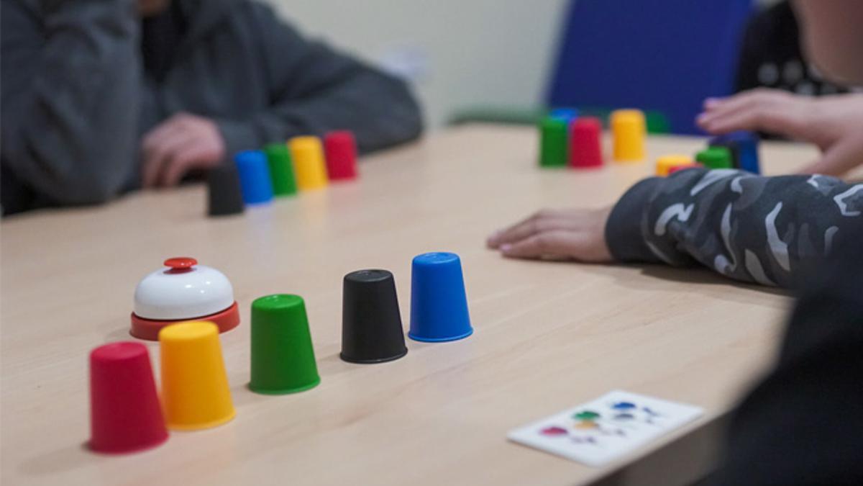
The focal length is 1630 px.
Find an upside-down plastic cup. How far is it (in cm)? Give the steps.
Location: (124, 400)
Endpoints: (117, 343), (129, 451)
Apparent size = sqrt((129 - 117)**2 + (451 - 343)**2) = 109 px
Real size ~ 5.7 cm
Depth = focal length * real size / apparent size = 1630 * 5.7 / 109 = 85.2 cm
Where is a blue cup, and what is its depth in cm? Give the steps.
Location: (439, 299)
Endpoints: (435, 253), (440, 342)
Apparent size = sqrt((440 - 435)**2 + (342 - 253)**2) = 89 px
Real size ~ 5.4 cm
Depth = focal length * real size / apparent size = 1630 * 5.4 / 89 = 98.9 cm
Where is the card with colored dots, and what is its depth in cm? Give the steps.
Location: (605, 426)
Endpoints: (508, 438), (703, 411)
Apparent size = sqrt((703 - 508)**2 + (438 - 411)**2) = 197 px
Real size ~ 10.1 cm
Depth = focal length * real size / apparent size = 1630 * 10.1 / 197 = 83.6 cm
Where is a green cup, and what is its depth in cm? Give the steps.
Location: (281, 347)
Endpoints: (277, 294), (285, 394)
Apparent size = sqrt((285 - 277)**2 + (394 - 294)**2) = 100 px
Real size ~ 5.6 cm
Depth = focal length * real size / apparent size = 1630 * 5.6 / 100 = 91.3 cm
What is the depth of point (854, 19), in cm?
77.9
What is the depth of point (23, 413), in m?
0.914
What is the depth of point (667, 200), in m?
1.117
